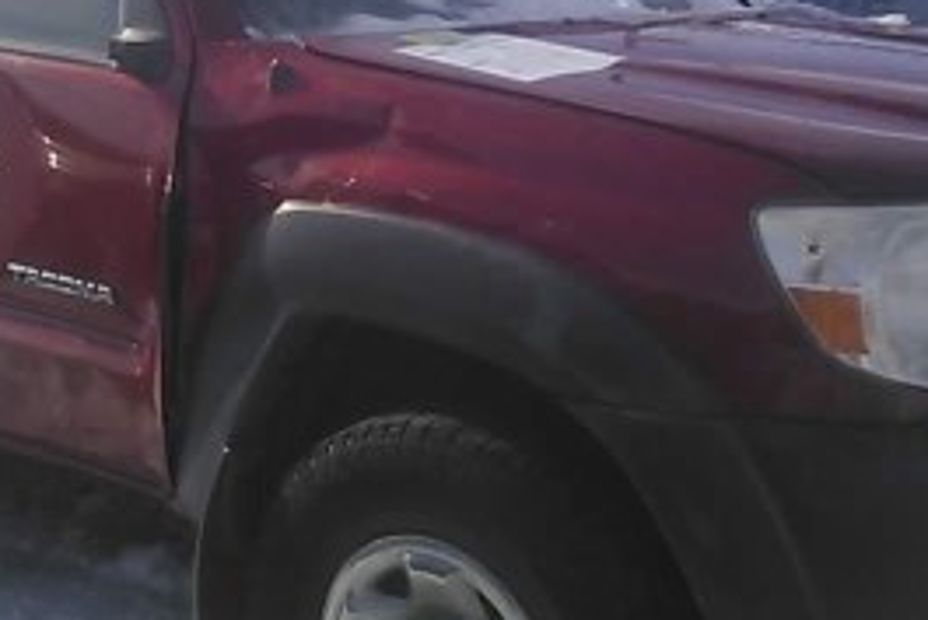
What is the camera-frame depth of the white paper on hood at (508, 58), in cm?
314.6
